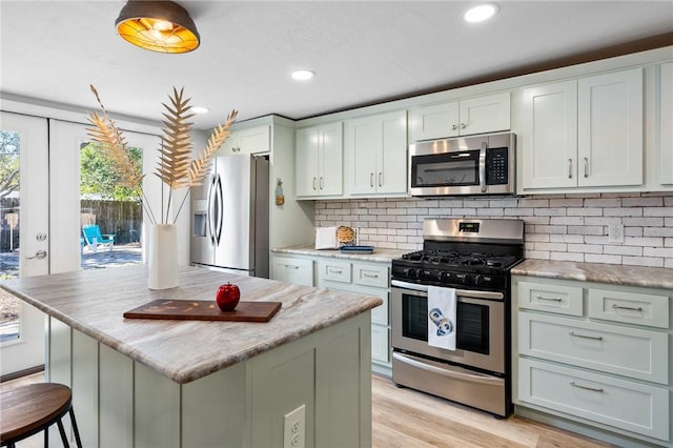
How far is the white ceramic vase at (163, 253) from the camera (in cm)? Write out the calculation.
Endpoints: (163, 223), (163, 289)
True size ≈ 31.1 cm
Size in the image = 289 - 223 = 66 px
Focal length ≈ 380 px
Distance from the camera = focal length × true size / size in the image = 380 × 31.1 / 66 = 179.1 cm
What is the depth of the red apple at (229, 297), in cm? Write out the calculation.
Endpoints: (227, 282), (227, 312)
True size ≈ 10.6 cm
Size in the image = 312 - 282 = 30 px
Distance from the camera = focal length × true size / size in the image = 380 × 10.6 / 30 = 134.3 cm
